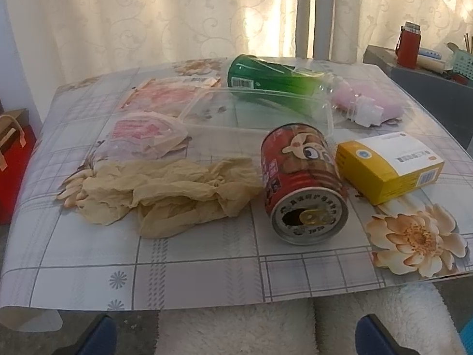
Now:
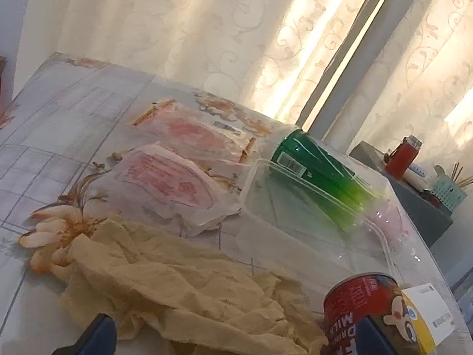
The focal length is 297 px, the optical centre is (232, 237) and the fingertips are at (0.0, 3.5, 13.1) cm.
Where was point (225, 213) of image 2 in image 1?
[182, 134]
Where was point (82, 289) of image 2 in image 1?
[91, 205]
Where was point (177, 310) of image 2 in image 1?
[135, 189]
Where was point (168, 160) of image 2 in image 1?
[137, 117]
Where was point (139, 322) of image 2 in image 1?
[122, 208]
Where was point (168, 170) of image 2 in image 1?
[138, 123]
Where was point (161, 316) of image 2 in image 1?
[131, 198]
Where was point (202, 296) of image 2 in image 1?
[152, 179]
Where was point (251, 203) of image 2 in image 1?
[214, 122]
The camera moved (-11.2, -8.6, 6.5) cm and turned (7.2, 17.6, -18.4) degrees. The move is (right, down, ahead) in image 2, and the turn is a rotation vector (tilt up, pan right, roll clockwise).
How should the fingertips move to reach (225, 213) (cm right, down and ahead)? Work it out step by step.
Same point in image 1: (182, 134)
Lens distortion: small
With the camera's turn undone = (182, 134) rotated by (-7.2, -17.6, 18.4) degrees = (118, 141)
Disparity in x = 118 - 225 = -107 px
Pixels from centre = 118 - 232 = -114 px
Depth = (focal length · move right - pixels from centre · move ahead) / disparity = (297 · (-11.2) - (-114) · 6.5) / (-107) = (-3326.4 - (-741)) / (-107) = -2585.4 / (-107) = 24.2 cm
Right of the camera = (x - centre x) · depth / focal length = (225 - 232) · 24.2 / 297 = -0.6 cm
Down from the camera = (y - centre y) · depth / focal length = (213 - 237) · 24.2 / 297 = -2.0 cm
Offset = (right, down, depth) - fingertips = (-0.6, -2.0, 24.2) - (0.0, 3.5, 13.1) = (-0.6, -5.5, 11.1) cm
Between the fingers? no
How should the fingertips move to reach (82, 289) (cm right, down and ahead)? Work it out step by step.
Same point in image 1: (91, 205)
Lens distortion: too large to triangulate
Depth by eye ≈ 15.7 cm
Right of the camera ≈ -8.8 cm
Down from the camera ≈ 3.1 cm
Offset = (right, down, depth) - fingertips = (-8.8, 3.1, 15.7) - (0.0, 3.5, 13.1) = (-8.8, -0.4, 2.6) cm
Between the fingers? no
